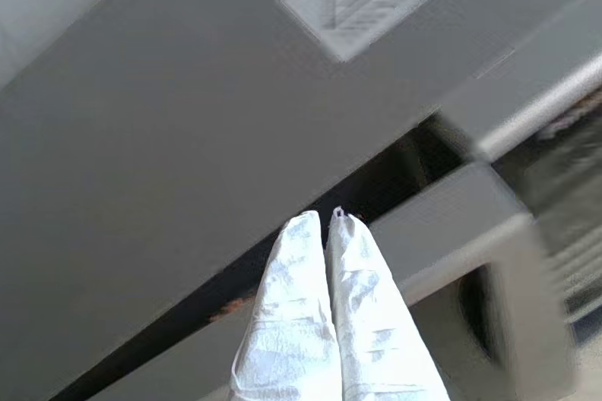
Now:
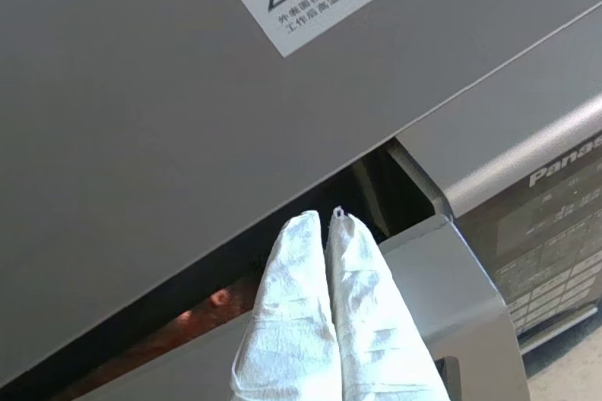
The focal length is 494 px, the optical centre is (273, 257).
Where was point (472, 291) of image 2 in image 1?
[504, 207]
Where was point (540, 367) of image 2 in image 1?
[594, 332]
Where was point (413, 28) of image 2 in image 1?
[446, 29]
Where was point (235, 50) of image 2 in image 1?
[306, 62]
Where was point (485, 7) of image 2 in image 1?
[499, 7]
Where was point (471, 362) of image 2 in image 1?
[510, 266]
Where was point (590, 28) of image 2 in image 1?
[581, 12]
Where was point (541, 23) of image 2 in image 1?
[543, 13]
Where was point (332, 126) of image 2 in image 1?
[389, 107]
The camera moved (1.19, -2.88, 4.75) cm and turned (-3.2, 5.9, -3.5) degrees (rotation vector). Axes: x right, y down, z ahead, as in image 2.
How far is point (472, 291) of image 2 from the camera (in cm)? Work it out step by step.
Match in image 1: (504, 207)
Lens distortion: small
Corrected for the turn = (504, 207) rotated by (3.2, -5.9, 3.5) degrees = (449, 194)
Disparity in y = 194 - 291 = -97 px
Pixels from centre = 194 - 257 = -63 px
Depth = (focal length * move down - pixels from centre * move ahead) / disparity = (494 * (-2.88) - (-63) * 4.75) / (-97) = (-1422.72 - (-299.25)) / (-97) = -1123.47 / (-97) = 11.6 cm
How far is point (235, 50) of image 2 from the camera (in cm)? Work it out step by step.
Match in image 1: (306, 62)
Lens distortion: small
Corrected for the turn = (306, 62) rotated by (3.2, -5.9, 3.5) degrees = (268, 31)
Disparity in x = 268 - 235 = 33 px
Pixels from centre = 268 - 273 = -5 px
Depth = (focal length * move right - pixels from centre * move ahead) / disparity = (494 * 1.19 - (-5) * 4.75) / 33 = (587.86 - (-23.75)) / 33 = 611.61 / 33 = 18.5 cm
